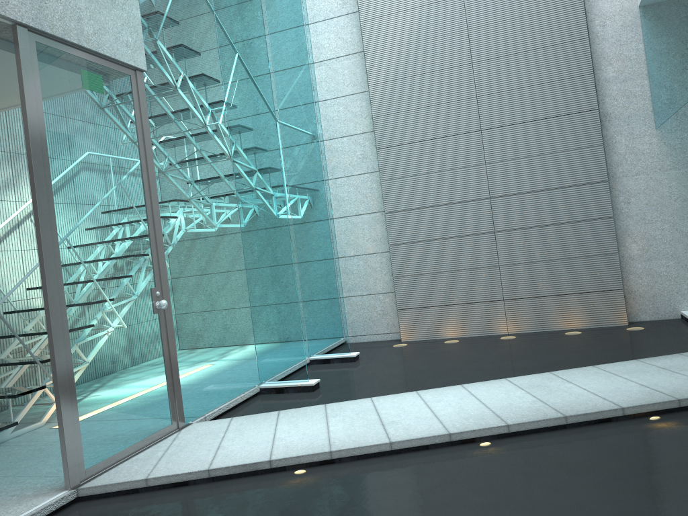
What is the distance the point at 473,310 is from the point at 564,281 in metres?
0.83

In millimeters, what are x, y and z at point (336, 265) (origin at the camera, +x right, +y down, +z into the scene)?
(-66, 241, 5068)

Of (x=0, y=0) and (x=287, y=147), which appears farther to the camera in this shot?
(x=287, y=147)

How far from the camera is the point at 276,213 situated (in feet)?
13.8

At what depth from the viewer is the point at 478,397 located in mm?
3206

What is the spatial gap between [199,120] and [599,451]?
3.01 metres

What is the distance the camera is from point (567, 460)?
2355 millimetres

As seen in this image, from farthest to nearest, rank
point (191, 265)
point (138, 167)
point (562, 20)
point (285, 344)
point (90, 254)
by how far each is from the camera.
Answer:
point (562, 20), point (285, 344), point (191, 265), point (138, 167), point (90, 254)

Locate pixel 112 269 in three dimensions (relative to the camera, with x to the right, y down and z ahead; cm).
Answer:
(-116, 16, 300)

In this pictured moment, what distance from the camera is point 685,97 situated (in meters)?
4.02

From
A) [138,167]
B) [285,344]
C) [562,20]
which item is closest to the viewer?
[138,167]

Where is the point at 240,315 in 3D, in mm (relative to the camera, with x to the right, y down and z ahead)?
(-717, 543, 4141)

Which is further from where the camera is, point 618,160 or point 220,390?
point 618,160

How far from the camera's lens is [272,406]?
384 centimetres

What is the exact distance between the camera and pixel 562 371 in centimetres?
354

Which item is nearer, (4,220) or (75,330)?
(75,330)

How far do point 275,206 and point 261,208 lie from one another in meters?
0.11

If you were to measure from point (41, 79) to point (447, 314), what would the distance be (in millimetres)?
3939

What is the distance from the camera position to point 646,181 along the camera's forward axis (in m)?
5.16

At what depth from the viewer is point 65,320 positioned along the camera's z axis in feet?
8.74

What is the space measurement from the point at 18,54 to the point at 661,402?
129 inches

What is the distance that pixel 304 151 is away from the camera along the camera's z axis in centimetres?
514

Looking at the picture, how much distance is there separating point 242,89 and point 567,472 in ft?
10.6
